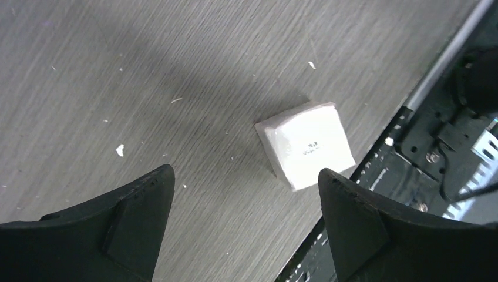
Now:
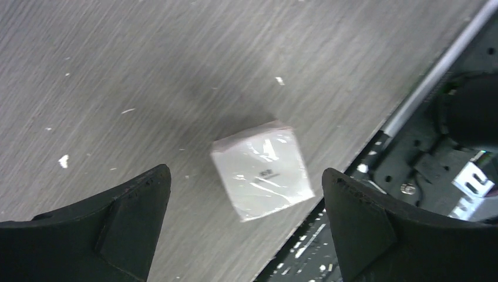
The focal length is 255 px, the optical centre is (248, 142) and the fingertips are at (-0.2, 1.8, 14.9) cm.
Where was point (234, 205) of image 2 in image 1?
[285, 176]
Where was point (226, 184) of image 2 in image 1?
[278, 157]
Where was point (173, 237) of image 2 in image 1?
[222, 214]
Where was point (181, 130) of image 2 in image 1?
[226, 115]
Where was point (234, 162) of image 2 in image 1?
[284, 137]
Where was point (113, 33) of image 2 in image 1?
[161, 28]
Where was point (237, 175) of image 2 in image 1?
[287, 149]
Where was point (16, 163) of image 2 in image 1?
[78, 154]
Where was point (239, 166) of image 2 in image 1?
[288, 141]
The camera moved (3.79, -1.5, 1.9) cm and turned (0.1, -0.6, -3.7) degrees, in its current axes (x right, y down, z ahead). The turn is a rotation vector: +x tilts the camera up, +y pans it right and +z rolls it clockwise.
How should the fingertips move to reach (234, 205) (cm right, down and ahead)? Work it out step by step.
Same point in image 1: (285, 176)
Lens distortion: small
With the camera's turn undone = (285, 176) rotated by (-0.1, 0.6, 3.7) degrees = (285, 179)
Parallax in x = 285 - 234 = 51 px
Pixels from centre = 285 - 248 = 37 px
Depth = (focal length * move right - pixels from centre * move ahead) / parallax = (255 * 3.79 - 37 * 1.9) / 51 = (966.45 - 70.3) / 51 = 896.15 / 51 = 17.6 cm
Right of the camera = (x - centre x) * depth / focal length = (234 - 248) * 17.6 / 255 = -1.0 cm
Down from the camera = (y - centre y) * depth / focal length = (205 - 142) * 17.6 / 255 = 4.3 cm
From the fingertips = (right, down, depth) - fingertips = (-1.0, 4.3, 17.6) - (-0.2, 1.8, 14.9) = (-0.8, 2.5, 2.7) cm
Between the fingers? no
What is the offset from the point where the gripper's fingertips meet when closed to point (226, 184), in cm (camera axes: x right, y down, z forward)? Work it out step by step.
Same point in image 1: (278, 157)
Lens distortion: small
With the camera's turn undone = (278, 157) rotated by (-0.1, 0.6, 3.7) degrees = (280, 159)
Parallax in x = 280 - 226 = 54 px
Pixels from centre = 280 - 248 = 32 px
Depth = (focal length * move right - pixels from centre * move ahead) / parallax = (255 * 3.79 - 32 * 1.9) / 54 = (966.45 - 60.8) / 54 = 905.65 / 54 = 16.8 cm
Right of the camera = (x - centre x) * depth / focal length = (226 - 248) * 16.8 / 255 = -1.4 cm
Down from the camera = (y - centre y) * depth / focal length = (184 - 142) * 16.8 / 255 = 2.8 cm
From the fingertips = (right, down, depth) - fingertips = (-1.4, 2.8, 16.8) - (-0.2, 1.8, 14.9) = (-1.2, 1.0, 1.9) cm
Between the fingers? no
